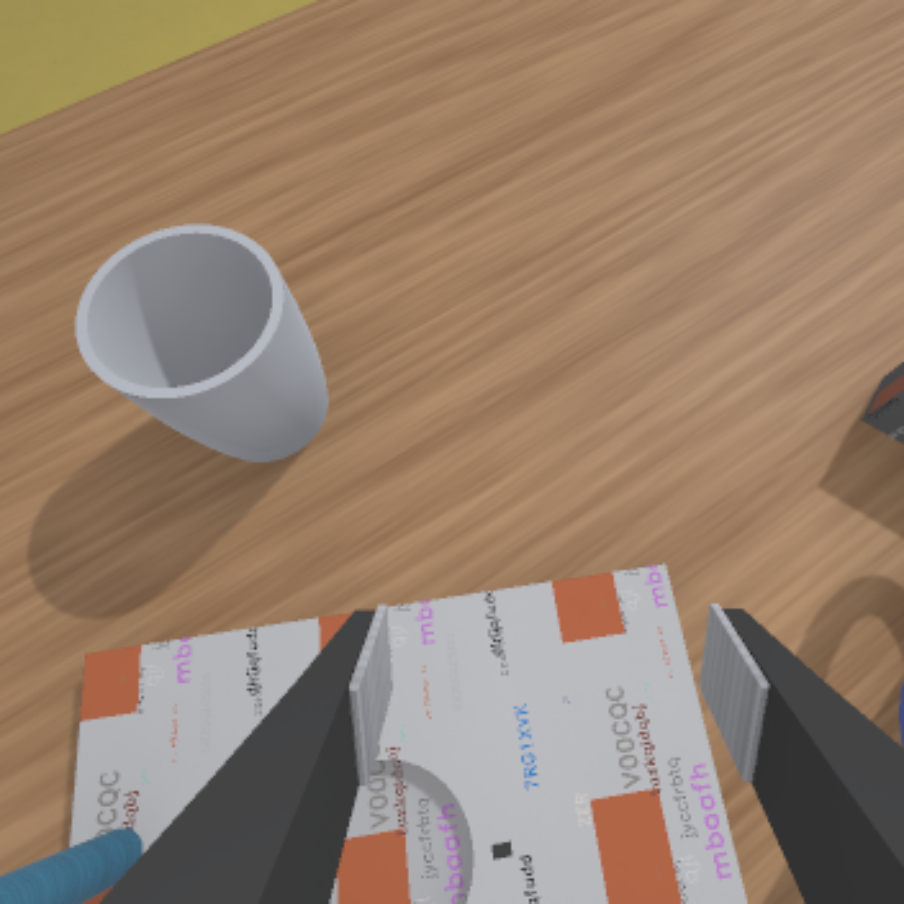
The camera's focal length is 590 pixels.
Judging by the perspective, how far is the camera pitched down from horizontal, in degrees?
69
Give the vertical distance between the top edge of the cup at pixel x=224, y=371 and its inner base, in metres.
0.06
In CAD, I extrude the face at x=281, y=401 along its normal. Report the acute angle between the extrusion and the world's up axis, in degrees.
87
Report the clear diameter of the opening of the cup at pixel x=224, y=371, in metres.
0.05
